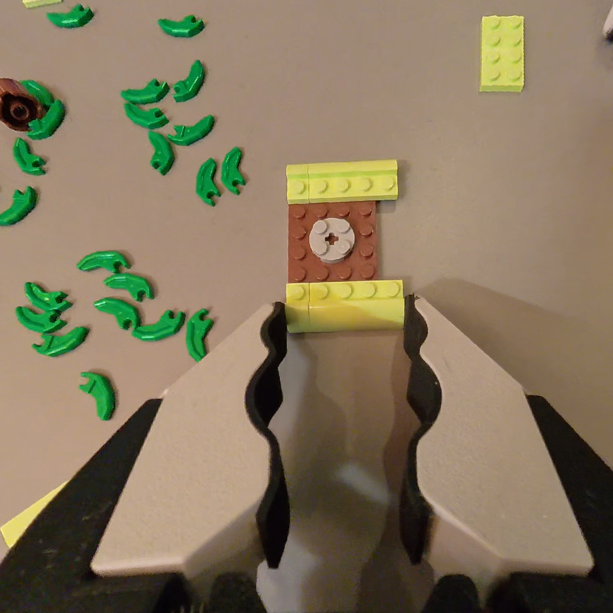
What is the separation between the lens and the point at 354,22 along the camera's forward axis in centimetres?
19.4

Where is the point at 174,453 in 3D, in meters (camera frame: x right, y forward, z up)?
(-0.024, 0.081, -0.028)

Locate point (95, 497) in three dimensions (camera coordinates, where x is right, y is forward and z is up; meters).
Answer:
(-0.035, 0.073, -0.033)

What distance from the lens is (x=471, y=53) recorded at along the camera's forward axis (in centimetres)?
18.0

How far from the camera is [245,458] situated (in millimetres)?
79

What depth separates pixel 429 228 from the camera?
0.16 meters

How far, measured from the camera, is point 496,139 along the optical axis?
0.544 feet

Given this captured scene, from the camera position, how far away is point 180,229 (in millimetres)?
176

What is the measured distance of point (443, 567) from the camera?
0.07 metres

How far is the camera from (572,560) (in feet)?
0.18

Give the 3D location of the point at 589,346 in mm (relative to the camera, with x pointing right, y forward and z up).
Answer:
(96, 135, -14)

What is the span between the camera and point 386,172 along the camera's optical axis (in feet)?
0.53
